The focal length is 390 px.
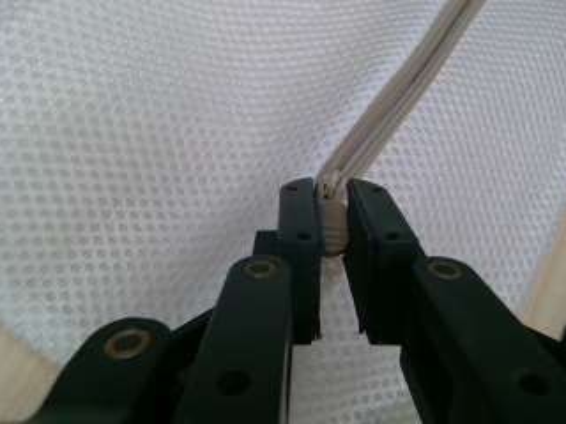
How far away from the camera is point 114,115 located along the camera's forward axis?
0.446 feet

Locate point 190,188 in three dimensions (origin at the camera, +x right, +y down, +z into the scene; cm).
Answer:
(-3.2, -0.8, 13.5)

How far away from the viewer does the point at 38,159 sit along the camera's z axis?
0.129 metres

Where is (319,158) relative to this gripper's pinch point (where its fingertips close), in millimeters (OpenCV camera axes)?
(-3, -22, 29)

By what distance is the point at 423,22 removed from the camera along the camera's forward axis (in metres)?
0.162

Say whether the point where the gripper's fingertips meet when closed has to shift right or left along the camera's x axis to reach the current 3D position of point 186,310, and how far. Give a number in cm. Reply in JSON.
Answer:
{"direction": "left", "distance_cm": 4.7}

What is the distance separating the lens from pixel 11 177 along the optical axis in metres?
0.126

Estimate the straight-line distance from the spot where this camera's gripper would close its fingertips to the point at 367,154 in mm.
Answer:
39

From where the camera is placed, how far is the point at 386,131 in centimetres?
14.7

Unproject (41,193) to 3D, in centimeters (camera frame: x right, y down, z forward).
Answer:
(-7.7, -0.6, 12.7)

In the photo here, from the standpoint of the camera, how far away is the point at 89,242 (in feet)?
0.414

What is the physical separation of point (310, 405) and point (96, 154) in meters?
0.110

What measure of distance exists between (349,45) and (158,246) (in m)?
0.108

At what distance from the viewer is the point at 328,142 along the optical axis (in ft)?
0.468

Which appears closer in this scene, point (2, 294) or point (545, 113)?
point (2, 294)

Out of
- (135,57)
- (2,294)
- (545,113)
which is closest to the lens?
(2,294)

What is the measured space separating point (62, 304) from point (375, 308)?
9.7 centimetres

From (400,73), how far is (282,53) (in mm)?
49

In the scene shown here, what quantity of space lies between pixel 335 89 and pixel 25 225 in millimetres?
117

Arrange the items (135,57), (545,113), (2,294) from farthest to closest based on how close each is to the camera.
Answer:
(545,113) > (135,57) > (2,294)

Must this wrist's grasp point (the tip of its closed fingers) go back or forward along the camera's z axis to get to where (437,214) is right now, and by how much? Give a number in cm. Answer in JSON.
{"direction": "forward", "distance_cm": 3.6}

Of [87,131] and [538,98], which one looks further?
[538,98]

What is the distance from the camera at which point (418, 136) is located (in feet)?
0.497

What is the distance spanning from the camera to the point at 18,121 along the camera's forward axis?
5.12 inches

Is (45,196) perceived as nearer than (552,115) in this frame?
Yes

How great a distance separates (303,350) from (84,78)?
0.394 feet

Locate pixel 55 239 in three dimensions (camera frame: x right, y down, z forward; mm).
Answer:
(-71, 9, 125)
